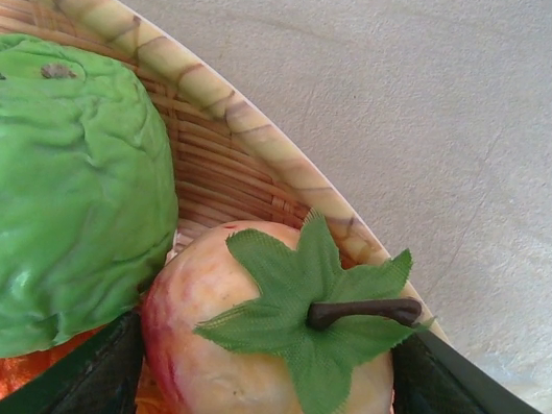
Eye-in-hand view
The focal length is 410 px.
the depth at the spot at pixel x=216, y=357?
[A] 123 millimeters
[B] 74 millimeters
[B] 74 millimeters
The leaf-topped fruit at pixel x=237, y=392 is how far from the spot at pixel x=229, y=400?
2 millimeters
Q: distance between the spot at pixel x=320, y=163 and the spot at pixel x=19, y=324?
[A] 94 millimeters
[B] 30 millimeters
[C] 166 millimeters
[D] 53 millimeters
[A] 94 millimeters
Who's farther from the camera here, the spot at pixel x=504, y=81 or the leaf-topped fruit at pixel x=237, y=392?
[A] the spot at pixel x=504, y=81
[B] the leaf-topped fruit at pixel x=237, y=392
[A] the spot at pixel x=504, y=81
Quick one: depth of the spot at pixel x=320, y=163?
[A] 220 millimeters
[B] 135 millimeters
[C] 83 millimeters
[D] 360 millimeters
[B] 135 millimeters
Depth estimate for the spot at pixel x=527, y=298, please.
[A] 139 millimeters
[B] 244 millimeters
[C] 79 millimeters
[D] 427 millimeters
[A] 139 millimeters
